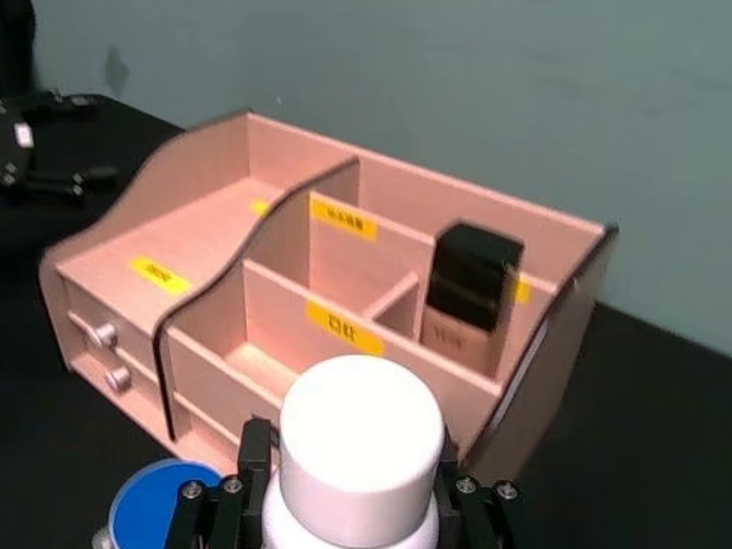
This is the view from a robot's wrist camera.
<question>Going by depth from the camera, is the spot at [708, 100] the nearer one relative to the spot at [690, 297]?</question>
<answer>Yep</answer>
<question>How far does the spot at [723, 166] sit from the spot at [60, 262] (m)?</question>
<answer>Close to 0.447 metres.</answer>
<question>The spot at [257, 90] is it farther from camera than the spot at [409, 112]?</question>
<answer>Yep</answer>
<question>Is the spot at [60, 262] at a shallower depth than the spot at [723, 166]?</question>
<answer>Yep</answer>
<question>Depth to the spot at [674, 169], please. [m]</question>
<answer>It's about 0.442 metres away.</answer>
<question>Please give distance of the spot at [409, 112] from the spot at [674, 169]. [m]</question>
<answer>approx 0.228 metres</answer>
